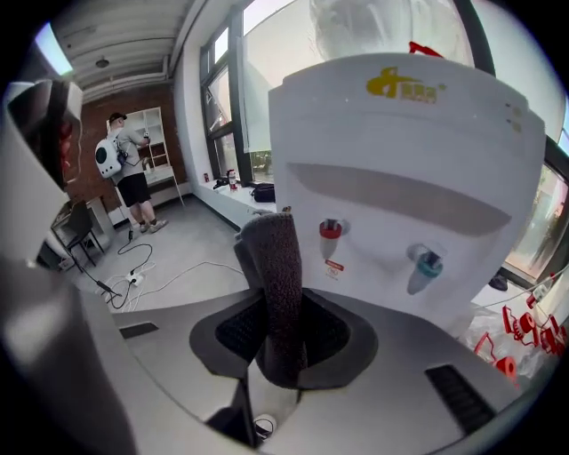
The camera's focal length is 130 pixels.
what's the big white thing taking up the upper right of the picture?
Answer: it's a water dispenser.
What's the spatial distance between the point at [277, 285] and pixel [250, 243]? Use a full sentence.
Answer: distance from the point at [277, 285] to pixel [250, 243] is roughly 3.4 cm
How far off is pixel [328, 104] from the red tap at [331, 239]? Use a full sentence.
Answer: Going straight from the red tap at [331, 239] to pixel [328, 104] covers 13.8 cm.
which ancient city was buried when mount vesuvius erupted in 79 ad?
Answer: pompeii was buried, along with nearby towns like herculaneum.
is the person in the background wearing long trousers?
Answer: no, they're in shorts
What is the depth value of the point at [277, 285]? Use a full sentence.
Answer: The distance from the camera to the point at [277, 285] is 8.5 cm.
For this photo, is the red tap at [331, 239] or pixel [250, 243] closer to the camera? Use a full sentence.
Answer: In this photo, of the red tap at [331, 239] and pixel [250, 243], the one closer to the camera is pixel [250, 243].
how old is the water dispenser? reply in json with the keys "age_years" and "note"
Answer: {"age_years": null, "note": "can't tell the age from the photo"}
